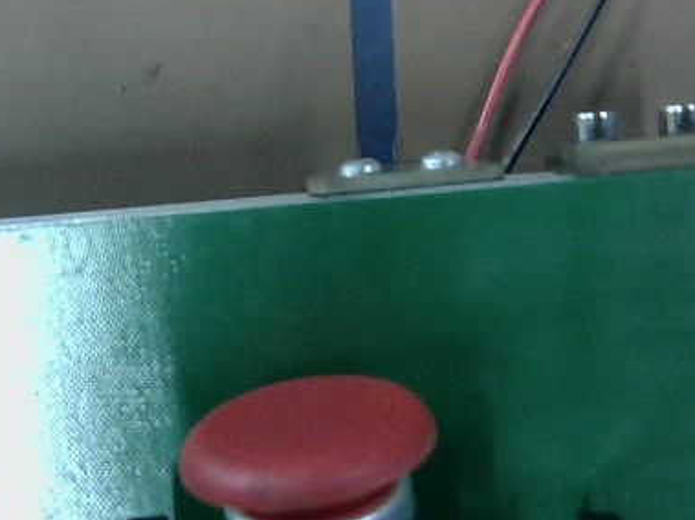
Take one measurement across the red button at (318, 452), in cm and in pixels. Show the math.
Actual size ≈ 4.0 cm
Edge pixels: (182, 452), (430, 452)
Size in the image = 430 - 182 = 248 px
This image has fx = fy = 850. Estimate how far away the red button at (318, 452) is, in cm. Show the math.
Distance = focal length · actual size / size in the image = 850 · 4.0 / 248 = 13.7 cm
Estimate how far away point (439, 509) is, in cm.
15.4
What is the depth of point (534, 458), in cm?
15.2
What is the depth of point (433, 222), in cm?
14.6
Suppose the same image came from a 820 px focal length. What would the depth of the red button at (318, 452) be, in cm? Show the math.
Distance = focal length · actual size / size in the image = 820 · 4.0 / 248 = 13.2 cm
